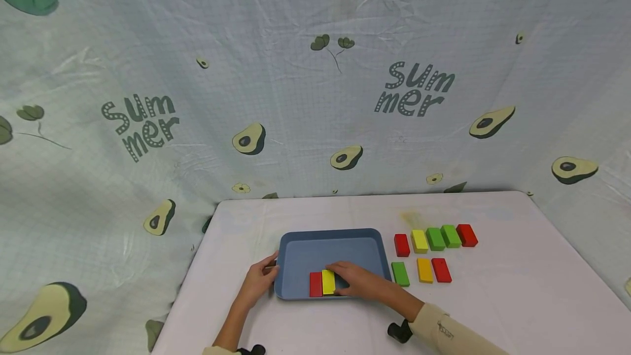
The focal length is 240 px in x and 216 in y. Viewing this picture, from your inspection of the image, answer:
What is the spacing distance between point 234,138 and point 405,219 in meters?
0.535

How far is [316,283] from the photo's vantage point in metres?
0.561

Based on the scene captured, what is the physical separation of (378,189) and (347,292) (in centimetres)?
37.7

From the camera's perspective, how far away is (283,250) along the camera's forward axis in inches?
25.43

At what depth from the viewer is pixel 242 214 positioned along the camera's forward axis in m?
0.743

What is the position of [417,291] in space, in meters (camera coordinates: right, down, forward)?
(0.228, 0.292, 0.544)

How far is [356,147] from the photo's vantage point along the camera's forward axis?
652 mm

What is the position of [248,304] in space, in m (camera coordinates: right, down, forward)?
(-0.140, 0.281, 0.472)

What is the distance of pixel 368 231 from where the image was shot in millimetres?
677

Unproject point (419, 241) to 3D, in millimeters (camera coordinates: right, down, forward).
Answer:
(264, 184, 615)

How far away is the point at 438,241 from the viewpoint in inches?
24.25

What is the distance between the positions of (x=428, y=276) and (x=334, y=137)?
447 millimetres

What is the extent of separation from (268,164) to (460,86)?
0.515 metres

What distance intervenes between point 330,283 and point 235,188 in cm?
42.2

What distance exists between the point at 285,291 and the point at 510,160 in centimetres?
72.4

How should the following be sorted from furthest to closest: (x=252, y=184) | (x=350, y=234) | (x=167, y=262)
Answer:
(x=252, y=184), (x=350, y=234), (x=167, y=262)

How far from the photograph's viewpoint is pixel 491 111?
1.886 ft

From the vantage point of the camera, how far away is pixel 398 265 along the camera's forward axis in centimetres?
58.8

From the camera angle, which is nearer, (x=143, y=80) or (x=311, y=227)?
(x=143, y=80)

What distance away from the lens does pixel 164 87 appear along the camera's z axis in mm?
483

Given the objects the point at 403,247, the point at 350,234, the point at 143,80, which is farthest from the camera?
the point at 350,234

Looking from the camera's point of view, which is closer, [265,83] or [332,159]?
[265,83]

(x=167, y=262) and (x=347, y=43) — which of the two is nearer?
(x=347, y=43)
